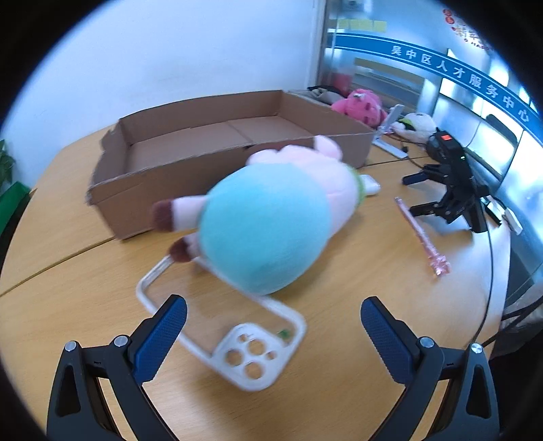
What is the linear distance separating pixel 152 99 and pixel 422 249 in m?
1.015

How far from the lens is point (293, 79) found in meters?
0.887

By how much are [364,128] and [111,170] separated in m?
0.435

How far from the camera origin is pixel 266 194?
0.128m

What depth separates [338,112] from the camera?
0.367 m

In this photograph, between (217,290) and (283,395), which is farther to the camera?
(217,290)

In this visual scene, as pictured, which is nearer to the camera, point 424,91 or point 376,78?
point 424,91

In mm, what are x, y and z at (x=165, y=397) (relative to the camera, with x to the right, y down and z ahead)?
(-84, 127, 111)

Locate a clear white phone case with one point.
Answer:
(234, 336)

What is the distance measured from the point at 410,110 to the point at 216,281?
0.997 m

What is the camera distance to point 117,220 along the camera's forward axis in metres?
0.179

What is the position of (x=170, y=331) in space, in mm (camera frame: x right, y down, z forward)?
(-50, 48, 86)

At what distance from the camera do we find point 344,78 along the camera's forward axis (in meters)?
0.851

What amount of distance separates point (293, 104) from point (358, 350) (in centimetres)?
54.8

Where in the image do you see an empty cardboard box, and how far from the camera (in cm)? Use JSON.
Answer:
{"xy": [217, 136], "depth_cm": 40.5}

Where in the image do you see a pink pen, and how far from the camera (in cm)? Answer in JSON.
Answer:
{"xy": [422, 237], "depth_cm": 24.7}

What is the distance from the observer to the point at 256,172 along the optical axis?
0.447ft

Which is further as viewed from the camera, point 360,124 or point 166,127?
point 166,127

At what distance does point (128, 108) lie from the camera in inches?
23.59

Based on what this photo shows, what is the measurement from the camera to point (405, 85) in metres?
0.599
